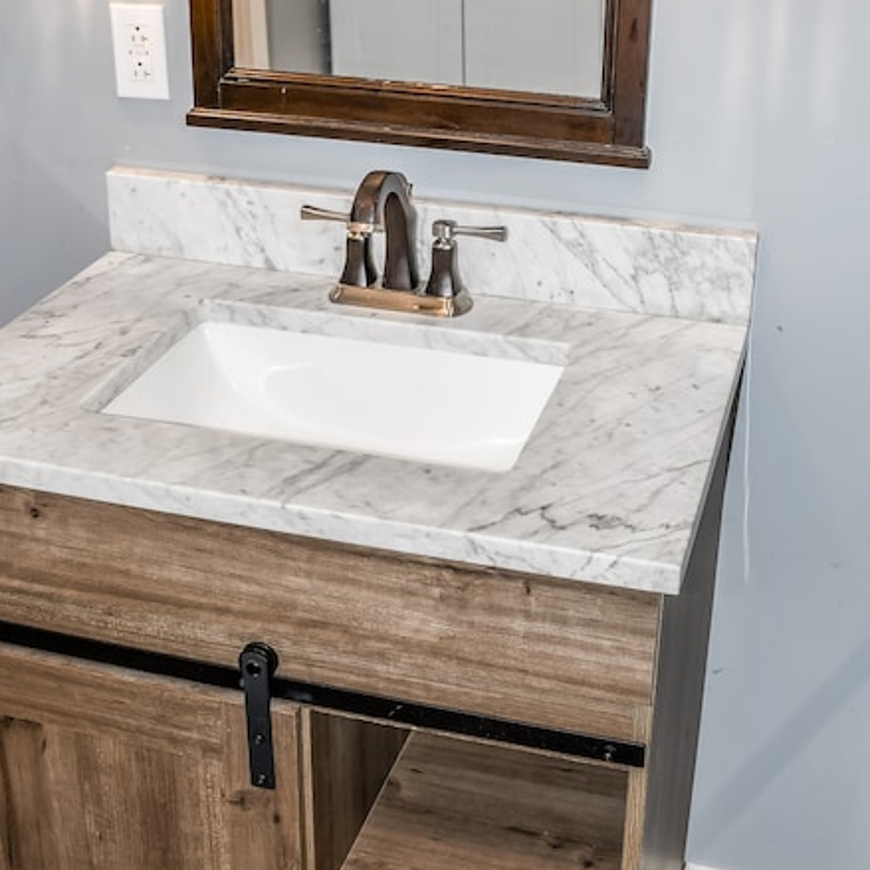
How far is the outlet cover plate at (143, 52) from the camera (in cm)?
198.3
